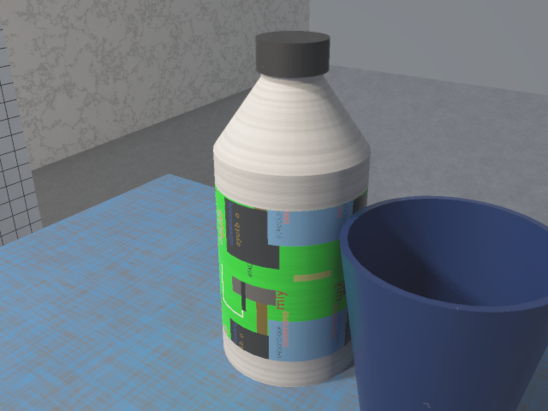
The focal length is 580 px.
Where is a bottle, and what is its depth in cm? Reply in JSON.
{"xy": [288, 216], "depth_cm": 22.8}
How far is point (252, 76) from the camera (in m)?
4.413
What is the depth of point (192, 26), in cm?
370.6
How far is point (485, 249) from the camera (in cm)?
24.7
